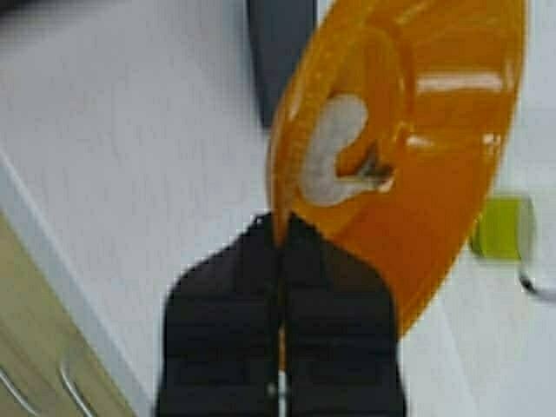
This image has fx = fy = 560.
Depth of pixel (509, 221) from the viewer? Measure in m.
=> 0.600 metres.
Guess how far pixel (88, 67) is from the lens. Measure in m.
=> 0.252 metres.
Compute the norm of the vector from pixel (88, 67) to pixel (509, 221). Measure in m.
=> 0.480 metres.
